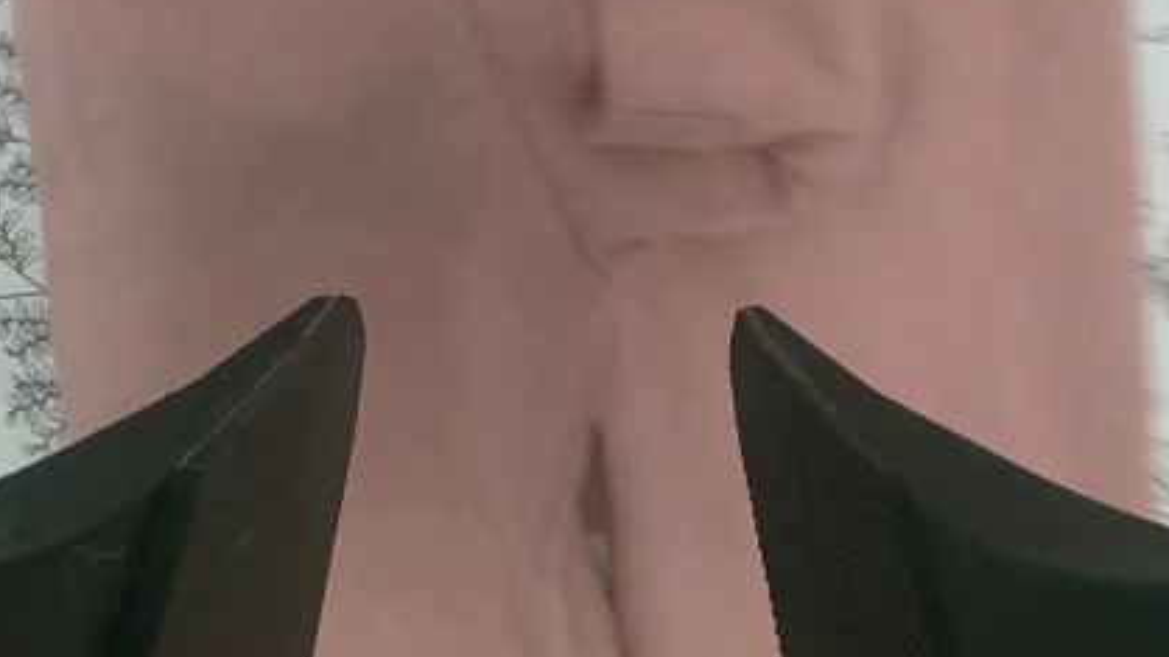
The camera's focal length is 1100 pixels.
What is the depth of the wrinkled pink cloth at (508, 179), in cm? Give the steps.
Real size ≈ 22.0 cm
Opposite edges: (46, 203), (1132, 149)
Apparent size = sqrt((1132 - 46)^2 + (203 - 149)^2) = 1087 px
Depth = focal length * real size / apparent size = 1100 * 22.0 / 1087 = 22.3 cm
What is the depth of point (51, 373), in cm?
23.2
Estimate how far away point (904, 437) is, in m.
0.10
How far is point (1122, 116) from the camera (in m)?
0.21
